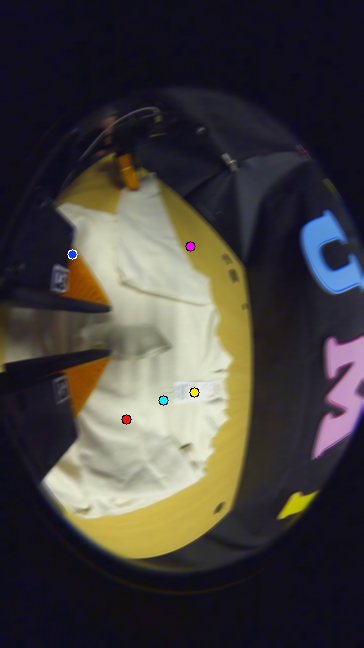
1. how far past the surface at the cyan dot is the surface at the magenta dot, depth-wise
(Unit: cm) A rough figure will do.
15 cm
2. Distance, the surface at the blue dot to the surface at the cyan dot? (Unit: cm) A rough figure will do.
23 cm
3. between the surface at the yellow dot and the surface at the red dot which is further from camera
The surface at the yellow dot
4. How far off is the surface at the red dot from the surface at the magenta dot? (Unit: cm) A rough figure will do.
40 cm
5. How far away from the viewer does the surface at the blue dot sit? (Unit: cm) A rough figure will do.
8 cm
